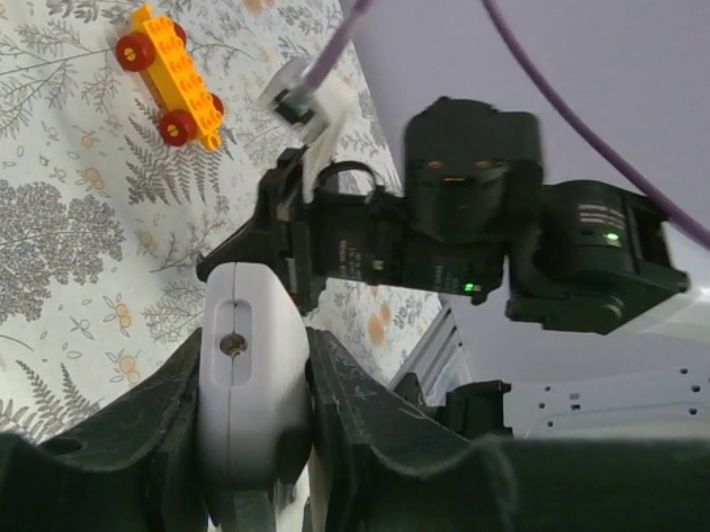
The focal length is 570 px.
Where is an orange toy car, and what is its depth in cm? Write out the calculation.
Pixel: (152, 55)
Endpoints: (132, 13), (210, 150)
Apparent span = √((210 − 132)² + (150 − 13)²) = 158 px
True span ≈ 11.9 cm
Distance = focal length × true span ÷ apparent span = 570 × 11.9 ÷ 158 = 42.9 cm
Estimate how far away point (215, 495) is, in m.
0.10
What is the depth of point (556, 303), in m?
0.31
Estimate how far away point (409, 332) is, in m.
0.76
